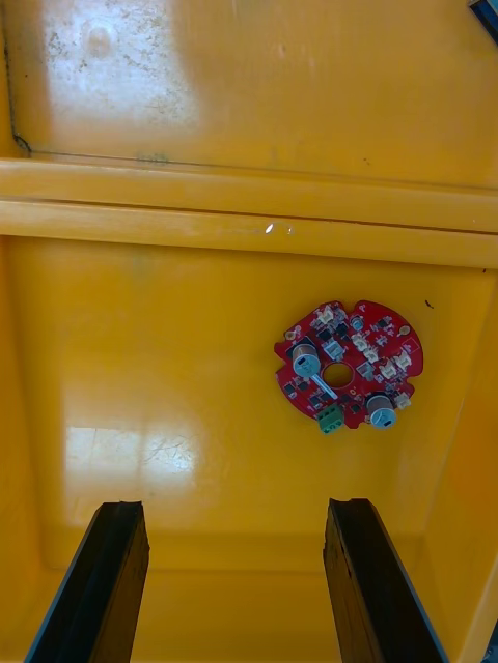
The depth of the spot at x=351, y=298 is 25 centimeters.
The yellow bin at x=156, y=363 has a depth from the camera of 26 centimeters.
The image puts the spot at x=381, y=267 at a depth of 25 centimeters.
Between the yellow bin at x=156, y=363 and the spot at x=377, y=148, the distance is 18 centimeters.
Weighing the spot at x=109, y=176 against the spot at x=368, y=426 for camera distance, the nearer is the spot at x=109, y=176.
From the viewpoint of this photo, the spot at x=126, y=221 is 17 centimeters away.
